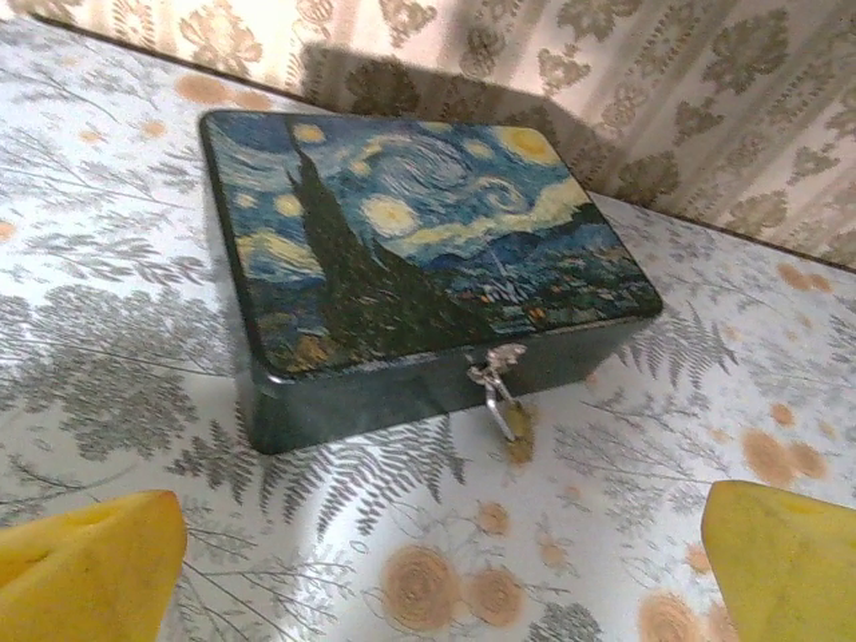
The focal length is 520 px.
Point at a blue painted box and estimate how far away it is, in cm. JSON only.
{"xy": [428, 241], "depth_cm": 28.4}
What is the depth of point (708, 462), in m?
0.371
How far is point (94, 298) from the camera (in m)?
0.295
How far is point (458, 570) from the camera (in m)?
0.272
